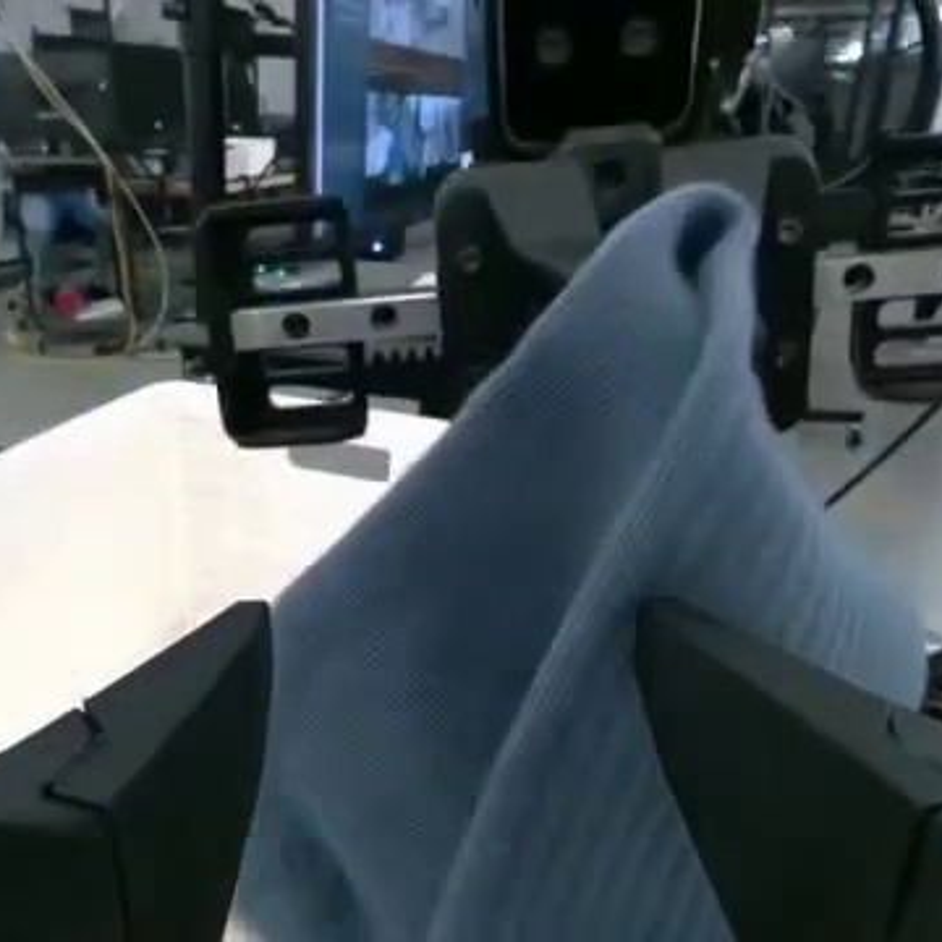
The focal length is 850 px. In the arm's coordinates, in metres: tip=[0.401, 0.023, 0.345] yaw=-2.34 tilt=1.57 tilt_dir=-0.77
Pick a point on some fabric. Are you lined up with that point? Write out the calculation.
Fabric: pixel (626, 603)
Going straight down, the gripper lands at: (433, 809)
Gap right in the image ≈ 0.023 m
Gap up in the image ≈ -0.002 m
Image right, in the arm's axes = (cos(yaw), sin(yaw)) = (cos(-2.34), sin(-2.34)) = (-0.696, -0.718)
Image up, in the arm's axes = (-sin(yaw), cos(yaw)) = (0.718, -0.696)
Move = gap right × image right + gap up × image up = 0.023 × (-0.696, -0.718) + (-0.002) × (0.718, -0.696) = (-0.017, -0.015) m
Target = tip + move = (0.401, 0.023) + (-0.017, -0.015) = (0.384, 0.008) m
Length of the move = √((-0.017)² + (-0.015)²) = 0.023 m
Lined up (within 0.02 m)? 0.023 ≥ 0.02, so no
